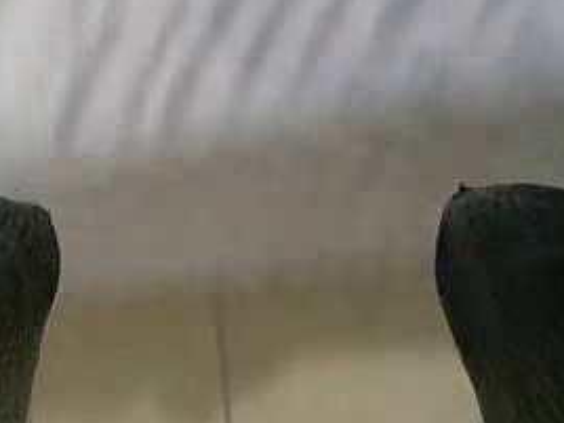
Which is further off, the spot at (558, 262) or the spot at (43, 22)? Format: JSON
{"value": "spot at (43, 22)"}
So how much further back is the spot at (377, 409) than the spot at (5, 316), then, in centimetres? Format: JSON
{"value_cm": 56.9}
Quick one: depth of the spot at (13, 356), in centimetres? Format: JSON
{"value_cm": 8.2}
How far away from the viewer does the spot at (217, 156) sit, in centimetres? Format: JSON
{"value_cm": 20.7}
Find the real distance, not the image one, between the spot at (377, 409) and the spot at (558, 262). [centimetres] Format: JSON
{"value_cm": 58.6}
From the camera's point of view, is the spot at (506, 238) more than 5 cm away? Format: JSON
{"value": true}
Distance, the spot at (43, 22) to the spot at (5, 316), in centimetres? Format: JSON
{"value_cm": 11.6}
